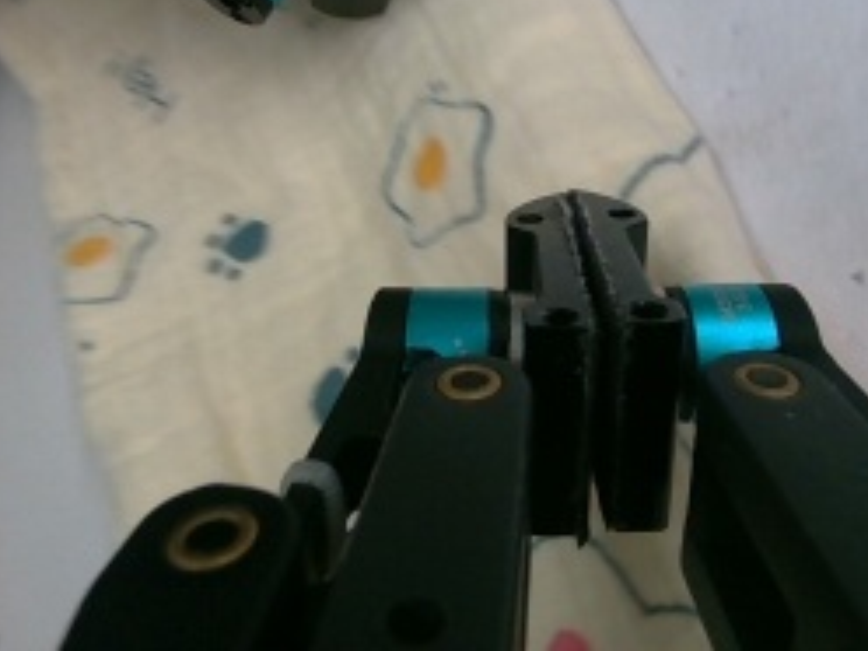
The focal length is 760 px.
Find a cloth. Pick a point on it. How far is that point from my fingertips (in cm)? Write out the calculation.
Where the fingertips would meet: at (549, 274), depth ≈ 11.2 cm
Cloth: at (295, 162), depth ≈ 17.8 cm
Ahead = object depth − fingertip depth = 17.8 − 11.2 = 6.6 cm
Right of the fingertips ≈ -5.4 cm
Down from the fingertips ≈ -2.2 cm
Distance = √(ahead² + right² + down²) = √(6.6² + (-5.4)² + (-2.2)²) = 8.8 cm
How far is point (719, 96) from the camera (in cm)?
15.0
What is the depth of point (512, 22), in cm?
17.5
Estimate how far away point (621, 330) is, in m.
0.077
